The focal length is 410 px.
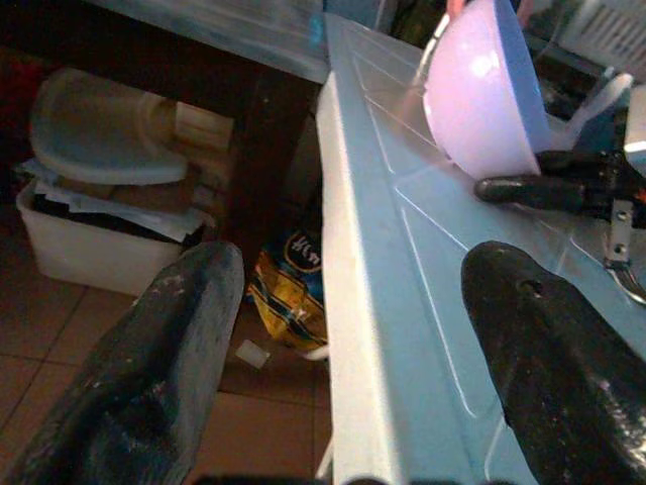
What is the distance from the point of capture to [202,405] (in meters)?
0.073

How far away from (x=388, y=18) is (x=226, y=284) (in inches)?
35.97

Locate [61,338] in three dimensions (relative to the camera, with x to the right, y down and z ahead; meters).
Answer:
(-0.528, 0.193, 0.809)

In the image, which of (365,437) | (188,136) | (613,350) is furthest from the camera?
(188,136)

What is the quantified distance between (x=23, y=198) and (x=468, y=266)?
2.979ft

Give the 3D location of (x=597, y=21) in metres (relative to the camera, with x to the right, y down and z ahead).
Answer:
(0.457, -0.373, 0.693)

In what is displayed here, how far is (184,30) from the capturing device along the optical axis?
0.384 meters

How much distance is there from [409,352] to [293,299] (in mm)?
695

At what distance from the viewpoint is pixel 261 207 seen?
52.8cm

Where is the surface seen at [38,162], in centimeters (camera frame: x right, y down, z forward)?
(-56.0, -15.5, 79.1)

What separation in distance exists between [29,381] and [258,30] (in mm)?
736

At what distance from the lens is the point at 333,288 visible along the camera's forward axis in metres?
0.210

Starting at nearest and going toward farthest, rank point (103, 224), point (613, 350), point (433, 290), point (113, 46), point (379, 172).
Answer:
point (613, 350), point (433, 290), point (379, 172), point (113, 46), point (103, 224)

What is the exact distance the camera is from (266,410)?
0.846 m

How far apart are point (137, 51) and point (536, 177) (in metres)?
0.382

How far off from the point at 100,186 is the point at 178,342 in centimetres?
85.8

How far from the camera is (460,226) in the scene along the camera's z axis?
0.245 m

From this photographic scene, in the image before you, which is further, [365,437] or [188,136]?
[188,136]

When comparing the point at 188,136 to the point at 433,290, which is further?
the point at 188,136

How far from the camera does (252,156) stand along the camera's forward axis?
1.566 feet

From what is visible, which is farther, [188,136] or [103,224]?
[188,136]

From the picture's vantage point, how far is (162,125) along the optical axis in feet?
3.097

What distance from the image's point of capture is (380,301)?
6.83 inches
